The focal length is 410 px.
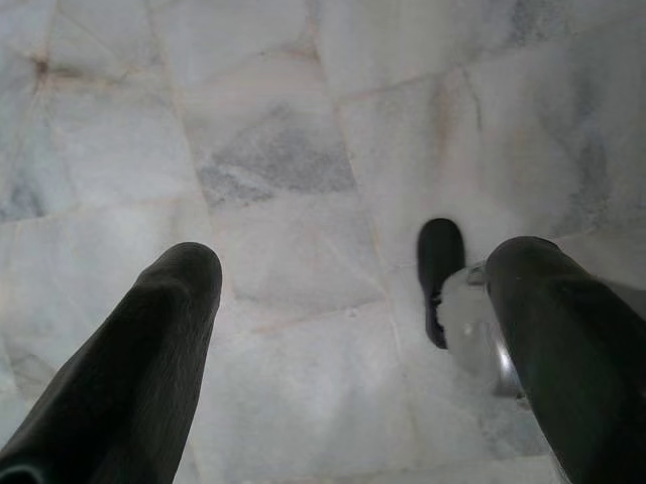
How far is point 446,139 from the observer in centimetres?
59.3

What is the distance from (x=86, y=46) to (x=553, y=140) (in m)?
0.73

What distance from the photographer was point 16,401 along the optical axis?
71.2 cm

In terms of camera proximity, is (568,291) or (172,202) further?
(172,202)

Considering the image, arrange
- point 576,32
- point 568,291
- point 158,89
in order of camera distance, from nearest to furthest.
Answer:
point 568,291 < point 576,32 < point 158,89

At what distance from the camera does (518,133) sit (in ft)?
1.91

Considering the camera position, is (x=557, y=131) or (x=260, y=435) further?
(x=260, y=435)

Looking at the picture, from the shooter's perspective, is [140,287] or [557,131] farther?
[557,131]

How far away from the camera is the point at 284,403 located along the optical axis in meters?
0.65

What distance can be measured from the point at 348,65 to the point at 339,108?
0.06 meters

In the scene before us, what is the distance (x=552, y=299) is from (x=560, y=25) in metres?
0.65

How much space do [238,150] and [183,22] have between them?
217mm

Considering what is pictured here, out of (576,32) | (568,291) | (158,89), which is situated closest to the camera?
(568,291)

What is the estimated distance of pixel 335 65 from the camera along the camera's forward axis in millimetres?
605

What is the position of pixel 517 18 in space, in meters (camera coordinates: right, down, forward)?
(0.267, -0.310, 0.573)

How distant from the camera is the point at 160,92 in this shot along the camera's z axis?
2.116 ft

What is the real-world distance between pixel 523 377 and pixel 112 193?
0.71 metres

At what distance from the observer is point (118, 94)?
0.65 m

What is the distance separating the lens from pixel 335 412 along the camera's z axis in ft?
2.10

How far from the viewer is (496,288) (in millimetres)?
99

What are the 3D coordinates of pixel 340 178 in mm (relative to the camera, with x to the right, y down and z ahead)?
(21, -92, 614)

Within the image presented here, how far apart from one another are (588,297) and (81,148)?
762 millimetres

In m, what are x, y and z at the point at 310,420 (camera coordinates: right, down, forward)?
(-0.025, 0.284, 0.646)
